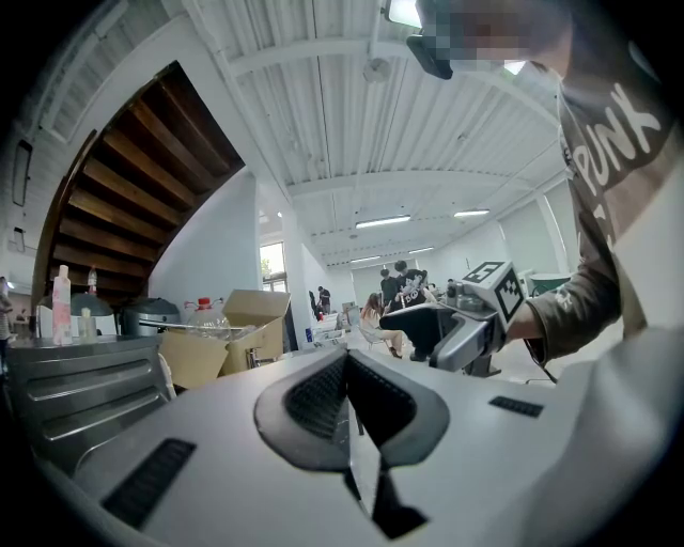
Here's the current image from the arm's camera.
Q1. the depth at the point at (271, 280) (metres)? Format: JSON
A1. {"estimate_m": 4.83}

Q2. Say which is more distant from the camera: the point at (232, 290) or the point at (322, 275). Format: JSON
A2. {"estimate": "point at (322, 275)"}

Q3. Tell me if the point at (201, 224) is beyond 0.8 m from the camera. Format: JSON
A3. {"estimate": true}

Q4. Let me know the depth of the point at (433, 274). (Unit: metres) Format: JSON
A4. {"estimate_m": 4.83}

